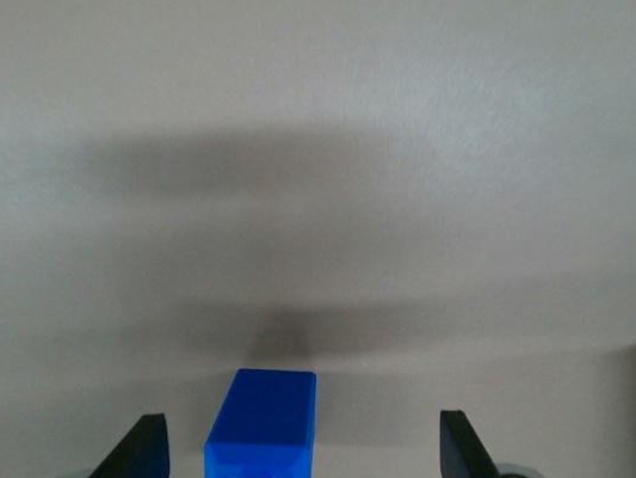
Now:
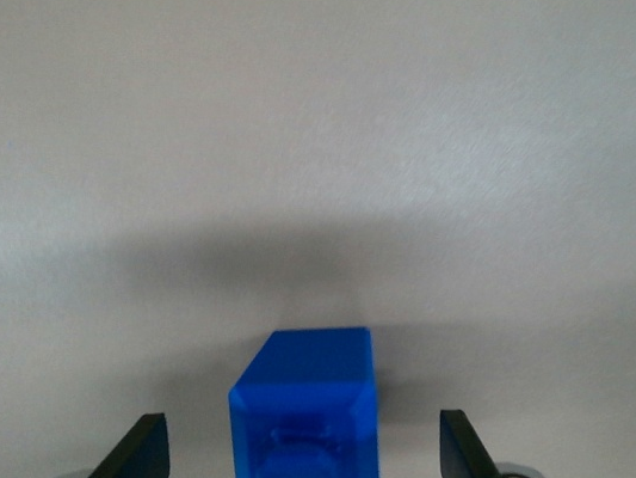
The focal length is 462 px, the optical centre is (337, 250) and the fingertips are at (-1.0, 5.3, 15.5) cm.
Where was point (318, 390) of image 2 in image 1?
[268, 452]
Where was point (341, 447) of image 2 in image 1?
out of view
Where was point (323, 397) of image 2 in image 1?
[272, 457]
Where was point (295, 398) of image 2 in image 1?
[251, 456]
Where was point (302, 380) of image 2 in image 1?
[257, 441]
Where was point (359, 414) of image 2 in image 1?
[297, 470]
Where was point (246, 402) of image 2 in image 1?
[216, 455]
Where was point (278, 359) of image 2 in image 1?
[241, 411]
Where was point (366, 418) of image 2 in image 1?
[302, 471]
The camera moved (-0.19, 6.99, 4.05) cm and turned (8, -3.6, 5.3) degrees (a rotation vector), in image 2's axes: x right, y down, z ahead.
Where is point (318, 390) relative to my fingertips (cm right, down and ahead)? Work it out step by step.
In image 1: (268, 452)
Lens distortion: small
Without the rotation = (268, 452) rotated by (-8, 3.6, -5.3) degrees = (317, 537)
Disparity in y = 537 - 390 = 147 px
Pixels from centre = 537 - 250 = 287 px
Depth = (focal length × move down - pixels from centre × move ahead) / disparity = (462 × 6.99 - 287 × 4.05) / 147 = (3229.38 - 1162.35) / 147 = 2067.03 / 147 = 14.1 cm
Right of the camera = (x - centre x) × depth / focal length = (318 - 337) × 14.1 / 462 = -0.6 cm
Down from the camera = (y - centre y) × depth / focal length = (390 - 250) × 14.1 / 462 = 4.3 cm
From the fingertips = (right, down, depth) - fingertips = (-0.6, 4.3, 14.1) - (-1.0, 5.3, 15.5) = (0.4, -1.0, -1.4) cm
Between the fingers? maybe
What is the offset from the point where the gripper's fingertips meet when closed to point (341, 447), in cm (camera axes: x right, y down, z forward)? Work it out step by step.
In image 1: out of view, so can't triangulate
Depth by eye ≈ 13.8 cm
Right of the camera = (x - centre x) × depth / focal length = (341 - 337) × 13.8 / 462 = 0.1 cm
Down from the camera = (y - centre y) × depth / focal length = (447 - 250) × 13.8 / 462 = 5.9 cm
From the fingertips = (right, down, depth) - fingertips = (0.1, 5.9, 13.8) - (-1.0, 5.3, 15.5) = (1.1, 0.6, -1.7) cm
Between the fingers? yes
